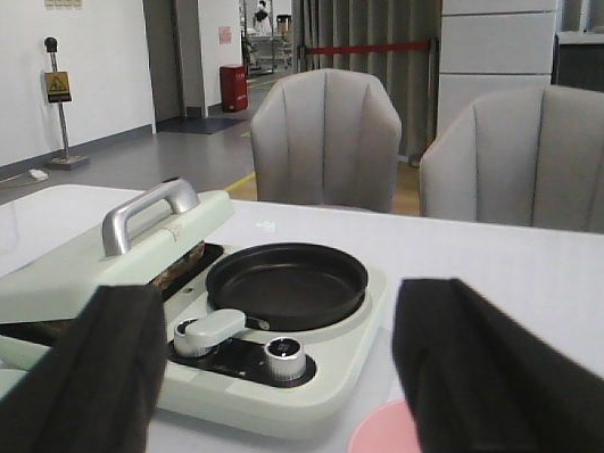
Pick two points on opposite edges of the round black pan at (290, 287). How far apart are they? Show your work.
Real size ≈ 15.6 cm
Edges: (207, 287), (365, 287)
Apparent size = 365 − 207 = 158 px
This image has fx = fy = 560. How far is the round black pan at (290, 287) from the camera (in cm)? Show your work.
Distance from the camera = focal length × real size ÷ apparent size = 560 × 15.6 ÷ 158 = 55.3 cm
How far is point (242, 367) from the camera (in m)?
0.45
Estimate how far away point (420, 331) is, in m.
0.09
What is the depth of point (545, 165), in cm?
127.0
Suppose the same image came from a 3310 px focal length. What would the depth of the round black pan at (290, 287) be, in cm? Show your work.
Distance from the camera = focal length × real size ÷ apparent size = 3310 × 15.6 ÷ 158 = 326.8 cm
